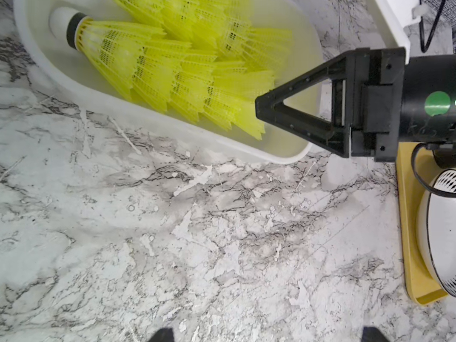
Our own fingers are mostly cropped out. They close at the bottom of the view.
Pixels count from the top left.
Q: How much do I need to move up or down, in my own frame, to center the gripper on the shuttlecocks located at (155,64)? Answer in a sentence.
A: Relative to where the jaws point in the wrist view, the shuttlecocks located at (155,64) are 6.2 centimeters up.
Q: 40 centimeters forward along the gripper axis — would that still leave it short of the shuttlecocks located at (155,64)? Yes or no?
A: no
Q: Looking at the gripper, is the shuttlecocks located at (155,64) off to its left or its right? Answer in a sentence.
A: The shuttlecocks located at (155,64) lie to the gripper's left.
